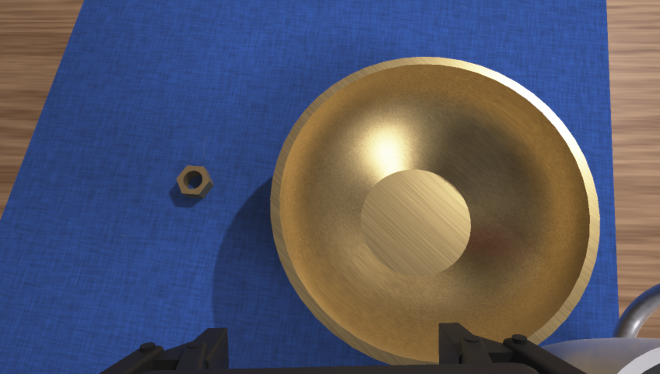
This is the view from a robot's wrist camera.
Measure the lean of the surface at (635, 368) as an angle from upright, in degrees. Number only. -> 90
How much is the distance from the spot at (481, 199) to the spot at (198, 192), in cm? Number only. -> 18.1
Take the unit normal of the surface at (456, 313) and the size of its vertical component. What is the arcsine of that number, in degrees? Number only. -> 48
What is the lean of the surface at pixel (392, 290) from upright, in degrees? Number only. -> 57
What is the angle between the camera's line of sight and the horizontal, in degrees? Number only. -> 73
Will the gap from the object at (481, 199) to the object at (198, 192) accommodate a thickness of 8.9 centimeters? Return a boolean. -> false
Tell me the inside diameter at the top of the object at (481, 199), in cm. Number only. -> 15.9
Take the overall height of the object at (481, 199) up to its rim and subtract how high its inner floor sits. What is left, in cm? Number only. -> 5.4
